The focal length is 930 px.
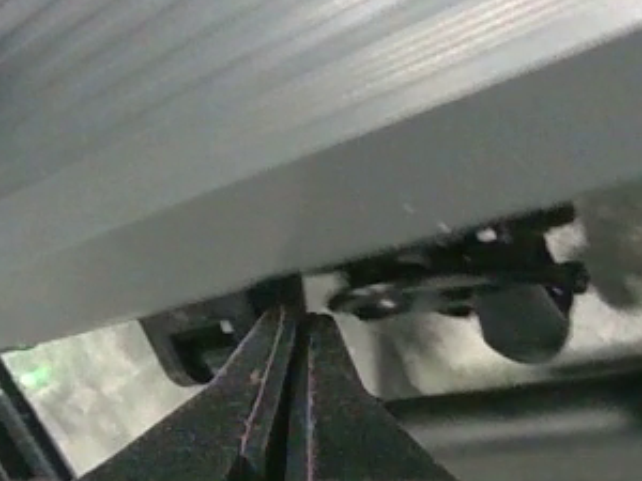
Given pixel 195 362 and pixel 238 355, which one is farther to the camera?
pixel 195 362

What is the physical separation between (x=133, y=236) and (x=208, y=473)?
47 mm

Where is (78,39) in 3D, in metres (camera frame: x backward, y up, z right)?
(-0.120, 0.026, -0.032)

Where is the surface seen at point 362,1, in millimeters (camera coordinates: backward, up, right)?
(-90, 23, 4)

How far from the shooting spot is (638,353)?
0.596ft

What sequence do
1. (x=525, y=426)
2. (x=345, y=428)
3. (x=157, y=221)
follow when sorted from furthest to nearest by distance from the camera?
(x=525, y=426) → (x=157, y=221) → (x=345, y=428)

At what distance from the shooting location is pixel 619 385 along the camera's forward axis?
169mm

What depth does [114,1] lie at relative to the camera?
0.114 meters

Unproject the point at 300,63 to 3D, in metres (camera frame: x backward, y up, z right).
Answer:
(-0.096, 0.018, -0.002)

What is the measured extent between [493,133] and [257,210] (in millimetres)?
32

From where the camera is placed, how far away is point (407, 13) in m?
0.087

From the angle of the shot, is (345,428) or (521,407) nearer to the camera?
(345,428)

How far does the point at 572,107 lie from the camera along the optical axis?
0.270 feet

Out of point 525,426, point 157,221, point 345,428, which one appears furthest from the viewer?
point 525,426

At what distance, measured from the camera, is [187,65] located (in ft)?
0.352

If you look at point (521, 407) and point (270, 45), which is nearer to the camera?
point (270, 45)

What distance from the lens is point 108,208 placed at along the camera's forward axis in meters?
0.122

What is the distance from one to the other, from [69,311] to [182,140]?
0.046m

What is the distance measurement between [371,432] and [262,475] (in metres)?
0.014

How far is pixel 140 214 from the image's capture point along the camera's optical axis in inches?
4.62

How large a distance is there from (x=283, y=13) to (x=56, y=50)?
0.042m

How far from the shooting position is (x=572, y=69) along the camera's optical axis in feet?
0.260
